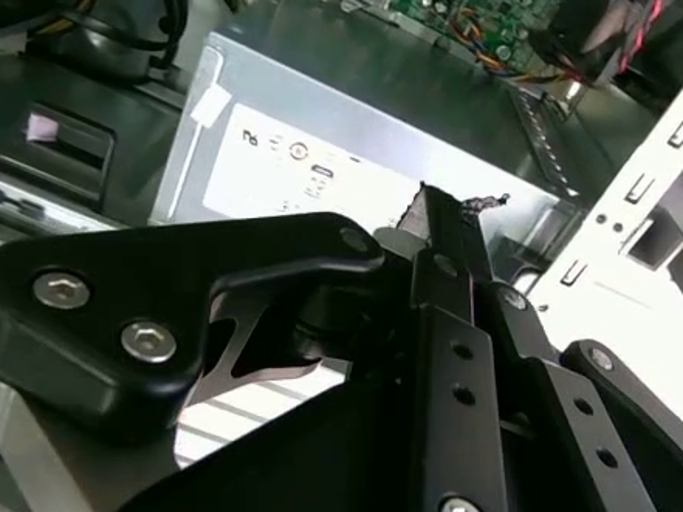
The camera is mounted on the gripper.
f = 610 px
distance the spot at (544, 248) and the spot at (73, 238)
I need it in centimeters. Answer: Looks like 17.3 centimeters.
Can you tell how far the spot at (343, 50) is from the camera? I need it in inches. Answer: Somewhere near 9.6 inches.
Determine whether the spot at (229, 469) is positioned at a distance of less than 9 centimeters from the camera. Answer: yes
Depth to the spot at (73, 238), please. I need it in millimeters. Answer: 87 millimeters from the camera.
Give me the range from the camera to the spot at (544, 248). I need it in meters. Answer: I'd say 0.220 meters.
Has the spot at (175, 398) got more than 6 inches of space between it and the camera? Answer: no
